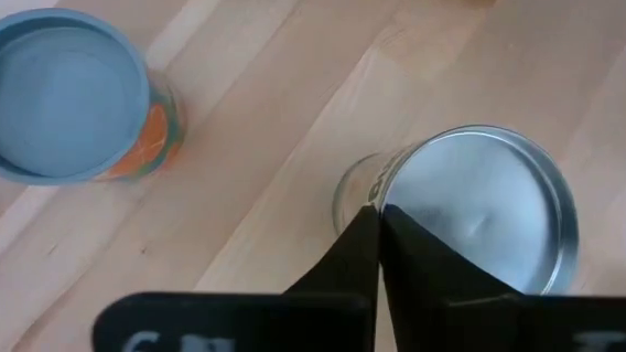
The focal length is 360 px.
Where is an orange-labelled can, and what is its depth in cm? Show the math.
Location: (69, 98)
Endpoints: (85, 14), (85, 181)
Size in pixels = 181 - 14 = 167 px
Real size ≈ 5.6 cm
Depth = focal length × real size / size in pixels = 360 × 5.6 / 167 = 12.1 cm
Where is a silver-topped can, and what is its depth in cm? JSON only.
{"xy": [472, 214], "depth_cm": 12.0}
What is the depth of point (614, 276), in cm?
21.6
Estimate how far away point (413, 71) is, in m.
0.199
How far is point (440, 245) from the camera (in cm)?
7.8
